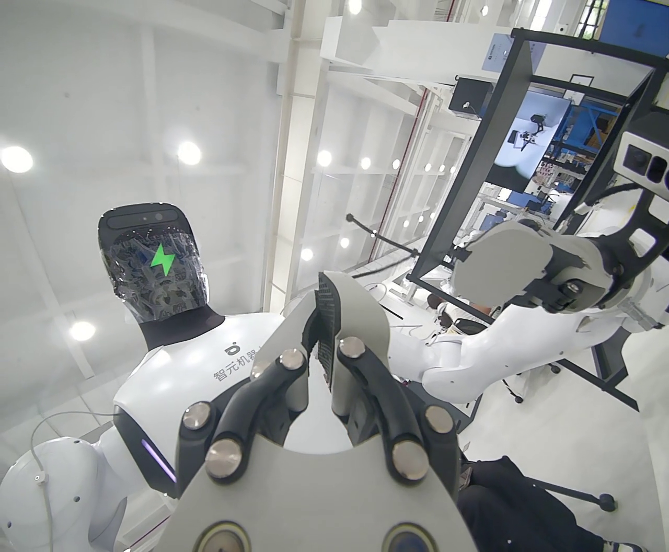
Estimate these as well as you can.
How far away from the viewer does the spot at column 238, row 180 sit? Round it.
300 cm or so.
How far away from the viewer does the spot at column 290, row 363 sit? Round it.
8 cm or so.
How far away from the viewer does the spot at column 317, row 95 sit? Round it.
254 cm or so.
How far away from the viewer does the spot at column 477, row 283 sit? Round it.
16 cm or so.
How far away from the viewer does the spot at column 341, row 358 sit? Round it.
8 cm or so.
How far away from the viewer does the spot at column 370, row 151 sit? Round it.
393 cm or so.
